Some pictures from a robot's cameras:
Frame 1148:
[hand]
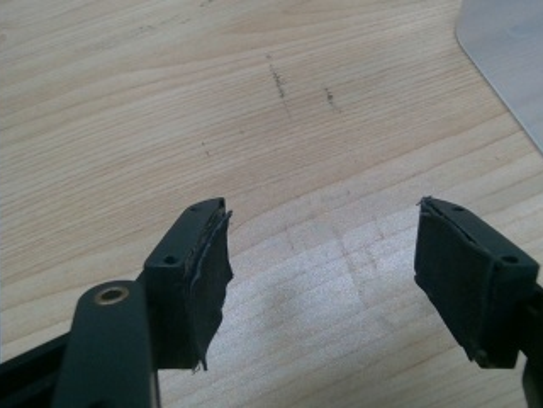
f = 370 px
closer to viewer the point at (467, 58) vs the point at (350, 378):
point at (350, 378)
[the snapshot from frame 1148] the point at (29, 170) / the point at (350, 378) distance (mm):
180
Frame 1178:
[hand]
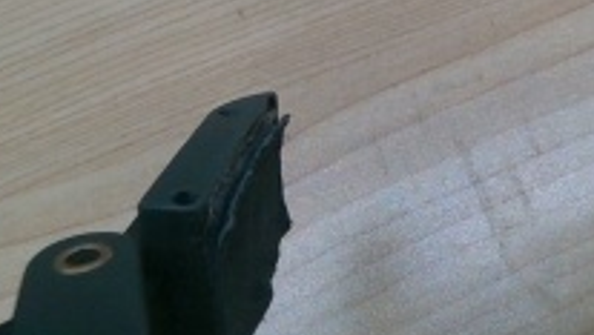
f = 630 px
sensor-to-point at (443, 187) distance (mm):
145
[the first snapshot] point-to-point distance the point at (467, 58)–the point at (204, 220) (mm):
154
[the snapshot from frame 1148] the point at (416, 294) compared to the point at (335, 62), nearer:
point at (416, 294)
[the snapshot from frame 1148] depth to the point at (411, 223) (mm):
146
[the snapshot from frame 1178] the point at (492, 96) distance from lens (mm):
147
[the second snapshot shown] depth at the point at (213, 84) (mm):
169
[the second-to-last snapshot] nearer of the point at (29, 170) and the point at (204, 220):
point at (204, 220)
